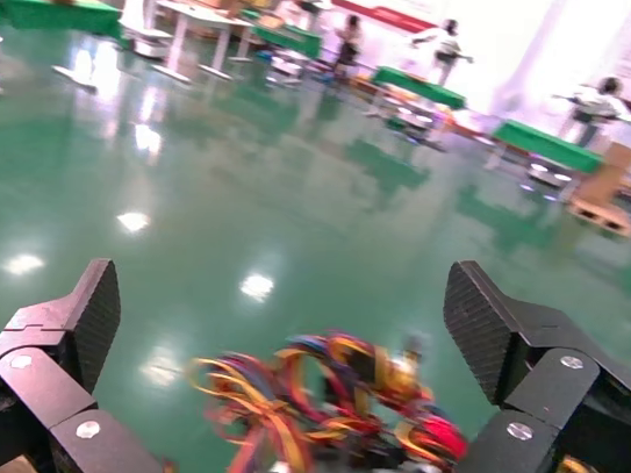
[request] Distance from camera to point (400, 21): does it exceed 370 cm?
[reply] Yes.
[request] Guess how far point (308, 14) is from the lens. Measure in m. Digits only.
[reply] 5.356
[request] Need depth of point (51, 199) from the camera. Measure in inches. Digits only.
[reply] 87.3
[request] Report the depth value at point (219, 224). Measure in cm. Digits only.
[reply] 247.4
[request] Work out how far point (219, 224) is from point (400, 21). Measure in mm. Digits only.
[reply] 3870
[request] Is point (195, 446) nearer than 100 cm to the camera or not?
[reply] No.
